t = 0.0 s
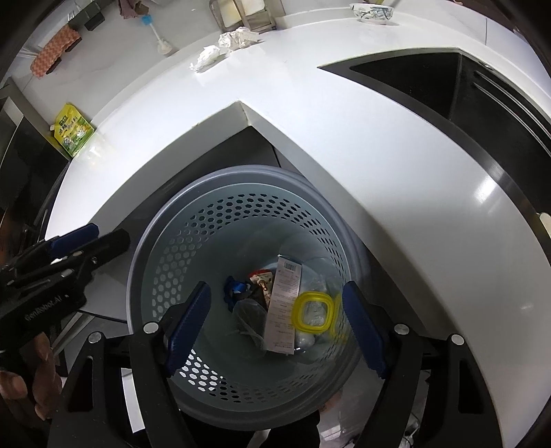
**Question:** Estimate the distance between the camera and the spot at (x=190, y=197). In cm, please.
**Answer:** About 23.7 cm

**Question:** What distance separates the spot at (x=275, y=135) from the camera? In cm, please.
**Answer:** About 15.4 cm

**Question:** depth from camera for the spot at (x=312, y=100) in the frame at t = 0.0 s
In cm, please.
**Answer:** About 14.7 cm

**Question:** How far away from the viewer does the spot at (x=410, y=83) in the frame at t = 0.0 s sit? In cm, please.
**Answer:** About 13.7 cm

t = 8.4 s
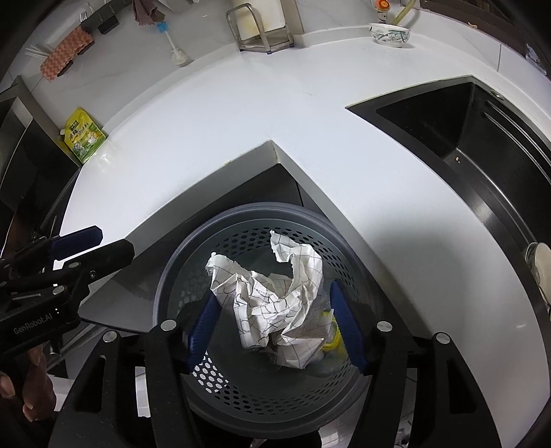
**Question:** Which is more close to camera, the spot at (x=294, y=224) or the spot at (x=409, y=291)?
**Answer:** The spot at (x=409, y=291)

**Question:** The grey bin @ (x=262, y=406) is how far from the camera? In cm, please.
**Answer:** About 19.5 cm

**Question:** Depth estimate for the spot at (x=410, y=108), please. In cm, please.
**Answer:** About 20.9 cm

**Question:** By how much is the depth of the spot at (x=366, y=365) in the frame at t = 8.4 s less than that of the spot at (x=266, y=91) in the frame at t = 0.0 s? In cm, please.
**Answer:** 11.1 cm

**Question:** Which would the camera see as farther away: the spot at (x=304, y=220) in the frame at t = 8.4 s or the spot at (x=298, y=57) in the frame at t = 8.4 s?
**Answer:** The spot at (x=298, y=57) in the frame at t = 8.4 s

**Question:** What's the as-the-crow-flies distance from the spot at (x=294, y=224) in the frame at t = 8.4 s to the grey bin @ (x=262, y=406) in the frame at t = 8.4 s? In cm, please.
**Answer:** About 23.0 cm

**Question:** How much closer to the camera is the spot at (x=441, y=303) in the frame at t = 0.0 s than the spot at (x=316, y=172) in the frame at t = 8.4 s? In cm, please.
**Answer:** 9.9 cm

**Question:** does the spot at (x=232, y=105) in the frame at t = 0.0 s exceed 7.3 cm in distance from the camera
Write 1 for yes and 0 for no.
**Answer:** 1

